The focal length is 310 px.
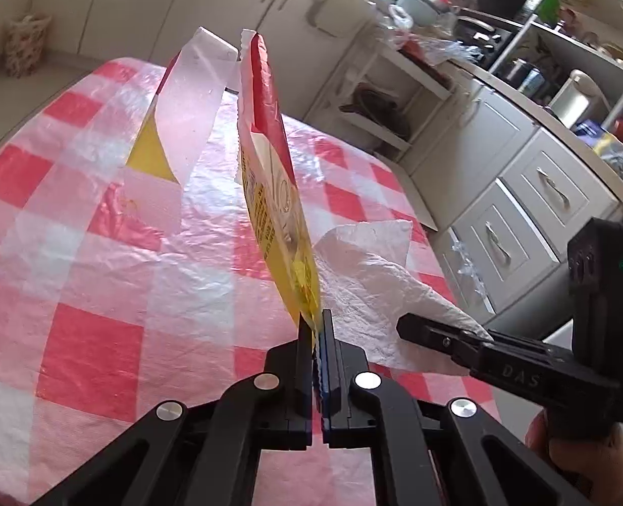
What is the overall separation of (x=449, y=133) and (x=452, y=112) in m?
0.094

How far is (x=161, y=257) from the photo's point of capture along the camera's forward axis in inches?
7.72

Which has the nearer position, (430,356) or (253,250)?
(430,356)

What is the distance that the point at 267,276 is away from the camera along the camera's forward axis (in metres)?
0.239

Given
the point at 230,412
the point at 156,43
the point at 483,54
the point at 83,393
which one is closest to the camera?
the point at 230,412

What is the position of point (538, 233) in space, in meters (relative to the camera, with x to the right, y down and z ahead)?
(0.580, -0.044, 0.639)

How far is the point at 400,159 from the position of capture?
1.225m

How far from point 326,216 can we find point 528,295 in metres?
0.641

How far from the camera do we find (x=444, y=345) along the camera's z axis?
17.0cm

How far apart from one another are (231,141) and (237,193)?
9.0cm

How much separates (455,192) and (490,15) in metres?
1.058

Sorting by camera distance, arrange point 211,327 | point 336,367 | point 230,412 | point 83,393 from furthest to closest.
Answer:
point 211,327, point 83,393, point 336,367, point 230,412

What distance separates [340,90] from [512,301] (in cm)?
95.2

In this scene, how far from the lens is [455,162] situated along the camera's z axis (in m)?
0.955

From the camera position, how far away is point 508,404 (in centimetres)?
48.8

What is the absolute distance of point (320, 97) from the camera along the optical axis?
119.5 centimetres

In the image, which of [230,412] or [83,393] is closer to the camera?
[230,412]

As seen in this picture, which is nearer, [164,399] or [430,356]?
[164,399]

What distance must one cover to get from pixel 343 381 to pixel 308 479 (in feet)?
0.375

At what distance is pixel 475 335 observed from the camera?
0.165 metres

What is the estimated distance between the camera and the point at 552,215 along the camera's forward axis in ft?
1.991

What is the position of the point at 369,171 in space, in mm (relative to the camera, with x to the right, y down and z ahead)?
(94, -130, 484)

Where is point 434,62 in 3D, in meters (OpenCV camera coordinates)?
(0.467, -0.711, 0.946)
